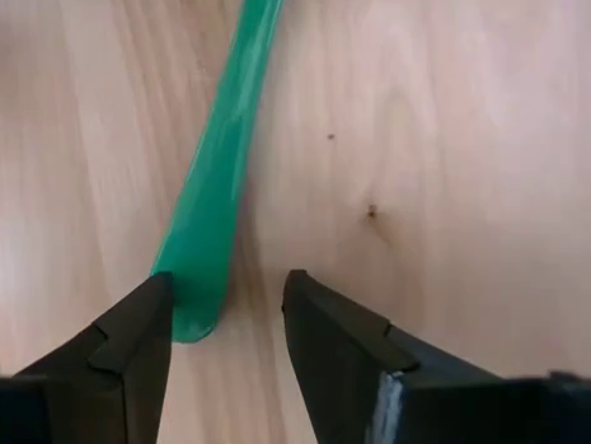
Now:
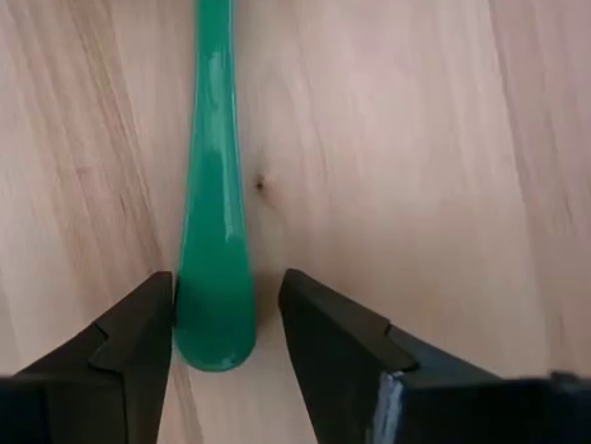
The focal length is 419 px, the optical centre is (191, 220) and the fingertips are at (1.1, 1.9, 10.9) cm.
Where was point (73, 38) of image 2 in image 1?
[188, 56]
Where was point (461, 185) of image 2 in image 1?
out of view
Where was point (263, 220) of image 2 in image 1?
[370, 248]
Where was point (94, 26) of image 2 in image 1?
[211, 45]
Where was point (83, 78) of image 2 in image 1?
[195, 94]
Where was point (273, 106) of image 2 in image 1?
[395, 132]
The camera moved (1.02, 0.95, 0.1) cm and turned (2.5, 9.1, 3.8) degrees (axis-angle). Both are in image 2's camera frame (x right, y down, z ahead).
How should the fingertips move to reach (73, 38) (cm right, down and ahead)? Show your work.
In image 1: (188, 56)
Lens distortion: small
With the camera's turn undone = (188, 56) rotated by (-2.5, -9.1, -3.8) degrees = (111, 77)
Parallax in y = 77 - 38 = 39 px
Pixels from centre = 77 - 220 = -143 px
Depth = (focal length * move down - pixels from centre * move ahead) / parallax = (419 * 0.95 - (-143) * 0.1) / 39 = (398.05 - (-14.3)) / 39 = 412.35 / 39 = 10.6 cm
Right of the camera = (x - centre x) * depth / focal length = (73 - 191) * 10.6 / 419 = -3.0 cm
Down from the camera = (y - centre y) * depth / focal length = (38 - 220) * 10.6 / 419 = -4.6 cm
From the fingertips = (right, down, depth) - fingertips = (-3.0, -4.6, 10.6) - (1.1, 1.9, 10.9) = (-4.1, -6.5, -0.3) cm
Is that point where the fingertips would close? no
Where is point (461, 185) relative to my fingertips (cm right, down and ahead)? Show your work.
In image 1: out of view, so can't triangulate
Depth ≈ 10.9 cm
Right of the camera = (x - centre x) * depth / focal length = (461 - 191) * 10.9 / 419 = 7.0 cm
Down from the camera = (y - centre y) * depth / focal length = (185 - 220) * 10.9 / 419 = -0.9 cm
From the fingertips = (right, down, depth) - fingertips = (7.0, -0.9, 10.9) - (1.1, 1.9, 10.9) = (5.9, -2.8, 0.0) cm
Is that point where the fingertips would close? no
